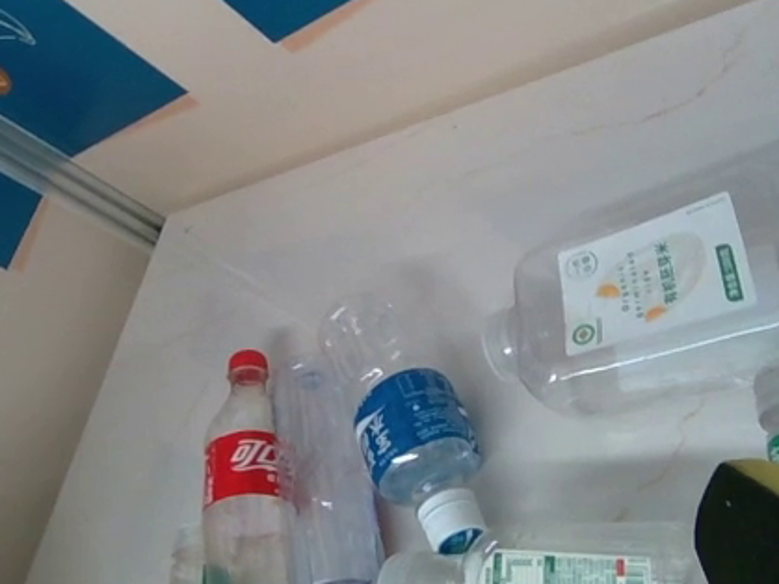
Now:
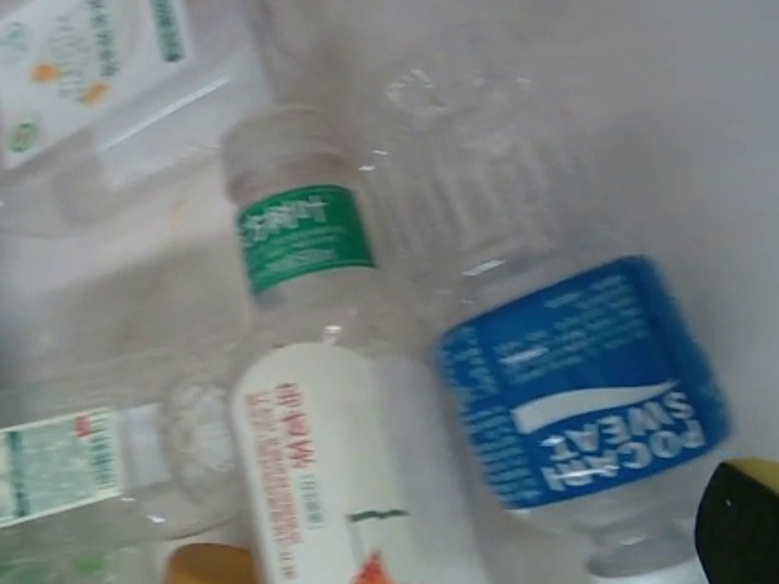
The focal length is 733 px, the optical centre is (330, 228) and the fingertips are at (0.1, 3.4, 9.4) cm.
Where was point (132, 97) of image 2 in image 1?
[689, 321]
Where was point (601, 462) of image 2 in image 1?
out of view
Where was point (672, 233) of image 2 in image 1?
out of view
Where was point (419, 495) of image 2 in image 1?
out of view
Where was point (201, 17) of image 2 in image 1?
[764, 272]
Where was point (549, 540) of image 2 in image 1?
out of view
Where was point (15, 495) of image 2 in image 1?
out of view
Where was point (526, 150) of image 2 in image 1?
out of view
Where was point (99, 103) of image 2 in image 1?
[657, 321]
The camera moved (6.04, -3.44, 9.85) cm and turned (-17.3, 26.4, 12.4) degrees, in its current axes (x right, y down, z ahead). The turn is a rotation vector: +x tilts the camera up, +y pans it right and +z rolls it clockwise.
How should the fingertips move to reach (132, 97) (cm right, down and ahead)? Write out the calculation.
In image 1: (689, 321)
Lens distortion: small
Corrected for the turn = (689, 321) rotated by (17.3, -26.4, -12.4) degrees = (316, 60)
Shift in x = 316 - 132 = 184 px
Pixels from centre = 316 - 330 = -14 px
Depth = (focal length * move right - pixels from centre * move ahead) / shift = (733 * 6.04 - (-14) * 9.85) / 184 = (4427.32 - (-137.9)) / 184 = 4565.22 / 184 = 24.8 cm
Right of the camera = (x - centre x) * depth / focal length = (132 - 330) * 24.8 / 733 = -6.7 cm
Down from the camera = (y - centre y) * depth / focal length = (97 - 228) * 24.8 / 733 = -4.4 cm
Offset = (right, down, depth) - fingertips = (-6.7, -4.4, 24.8) - (0.1, 3.4, 9.4) = (-6.8, -7.8, 15.4) cm
Between the fingers? no
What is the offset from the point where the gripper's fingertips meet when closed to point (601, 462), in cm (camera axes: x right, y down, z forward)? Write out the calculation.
In image 1: out of view, so can't triangulate
Depth by eye: about 15.9 cm
Right of the camera = (x - centre x) * depth / focal length = (601 - 330) * 15.9 / 733 = 5.9 cm
Down from the camera = (y - centre y) * depth / focal length = (462 - 228) * 15.9 / 733 = 5.1 cm
Offset = (right, down, depth) - fingertips = (5.9, 5.1, 15.9) - (0.1, 3.4, 9.4) = (5.8, 1.7, 6.5) cm
Between the fingers? no
